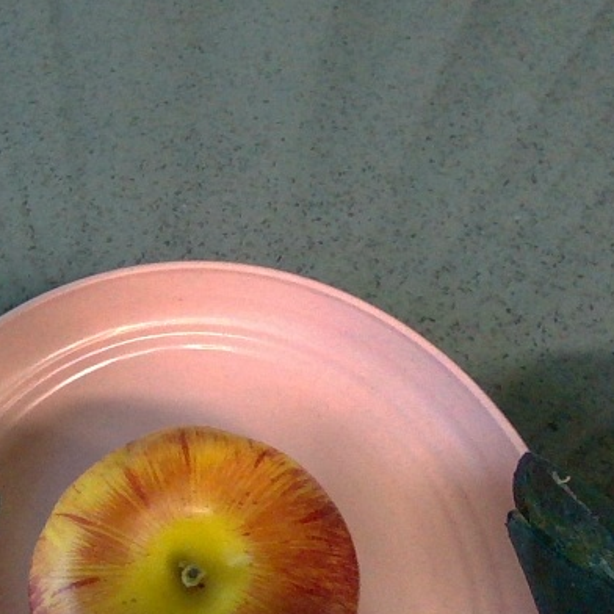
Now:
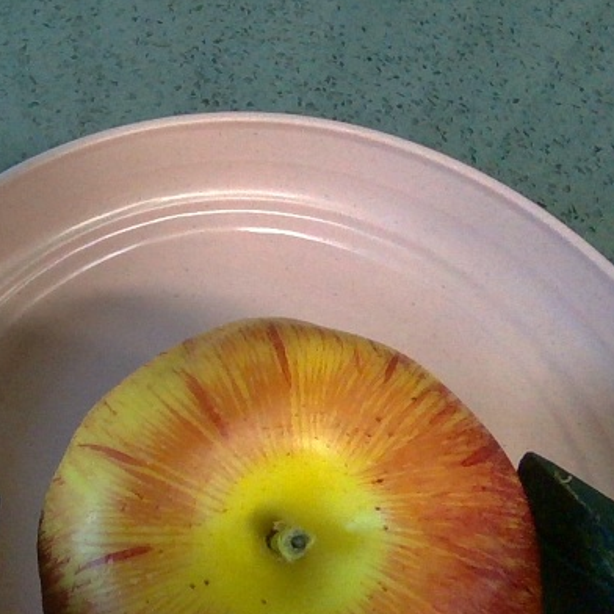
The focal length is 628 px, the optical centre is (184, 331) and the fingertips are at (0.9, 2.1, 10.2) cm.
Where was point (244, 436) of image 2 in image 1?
[160, 506]
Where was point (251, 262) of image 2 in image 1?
[197, 372]
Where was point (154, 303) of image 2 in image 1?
[121, 406]
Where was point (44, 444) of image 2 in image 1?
[36, 515]
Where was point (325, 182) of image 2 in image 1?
[252, 311]
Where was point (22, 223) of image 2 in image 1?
[21, 349]
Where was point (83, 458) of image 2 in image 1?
[58, 522]
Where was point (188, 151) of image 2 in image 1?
[147, 290]
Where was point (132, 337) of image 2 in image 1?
[104, 432]
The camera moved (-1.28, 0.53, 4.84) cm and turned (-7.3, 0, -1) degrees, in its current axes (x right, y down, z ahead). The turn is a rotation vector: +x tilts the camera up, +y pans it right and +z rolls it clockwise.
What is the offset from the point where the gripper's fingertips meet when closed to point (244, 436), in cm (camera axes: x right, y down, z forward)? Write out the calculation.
Match in image 1: (160, 506)
Lens distortion: small
Corrected for the turn = (160, 506) rotated by (7.3, 0, 1) degrees = (158, 422)
Parallax in x = 158 - 244 = -86 px
Pixels from centre = 158 - 184 = -26 px
Depth = (focal length * move right - pixels from centre * move ahead) / parallax = (628 * (-1.28) - (-26) * 4.84) / (-86) = (-803.84 - (-125.84)) / (-86) = -678 / (-86) = 7.9 cm
Right of the camera = (x - centre x) * depth / focal length = (244 - 184) * 7.9 / 628 = 0.8 cm
Down from the camera = (y - centre y) * depth / focal length = (436 - 331) * 7.9 / 628 = 1.3 cm
From the fingertips = (right, down, depth) - fingertips = (0.8, 1.3, 7.9) - (0.9, 2.1, 10.2) = (-0.1, -0.8, -2.3) cm
Between the fingers? no
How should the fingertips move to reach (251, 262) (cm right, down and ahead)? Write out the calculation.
Match in image 1: (197, 372)
Lens distortion: small
Corrected for the turn = (197, 372) rotated by (7.3, 0, 1) degrees = (197, 292)
Parallax in x = 197 - 251 = -54 px
Pixels from centre = 197 - 184 = 13 px
Depth = (focal length * move right - pixels from centre * move ahead) / parallax = (628 * (-1.28) - 13 * 4.84) / (-54) = (-803.84 - 62.92) / (-54) = -866.76 / (-54) = 16.1 cm
Right of the camera = (x - centre x) * depth / focal length = (251 - 184) * 16.1 / 628 = 1.7 cm
Down from the camera = (y - centre y) * depth / focal length = (262 - 331) * 16.1 / 628 = -1.8 cm
From the fingertips = (right, down, depth) - fingertips = (1.7, -1.8, 16.1) - (0.9, 2.1, 10.2) = (0.8, -3.9, 5.9) cm
Between the fingers? no
